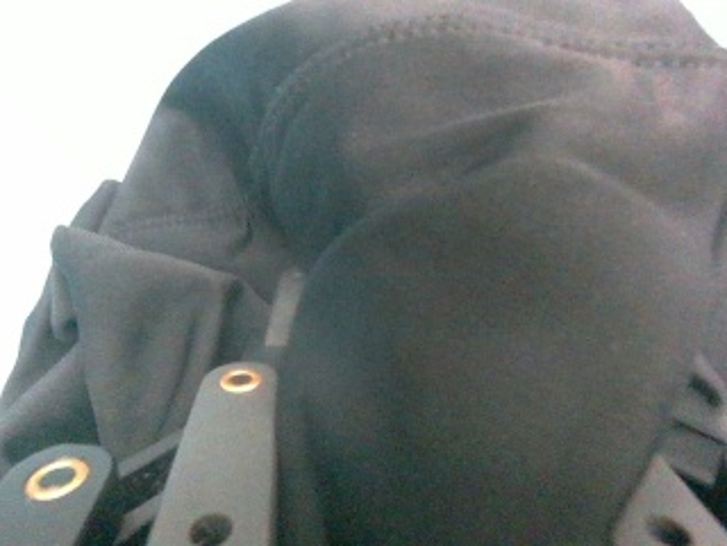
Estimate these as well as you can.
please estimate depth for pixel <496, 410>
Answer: 5.9 cm
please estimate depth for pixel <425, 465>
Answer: 6.0 cm
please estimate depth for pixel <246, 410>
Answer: 6.9 cm
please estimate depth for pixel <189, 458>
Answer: 5.9 cm
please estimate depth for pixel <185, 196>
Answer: 13.3 cm
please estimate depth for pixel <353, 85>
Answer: 9.1 cm
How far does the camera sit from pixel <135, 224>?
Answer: 13.7 cm
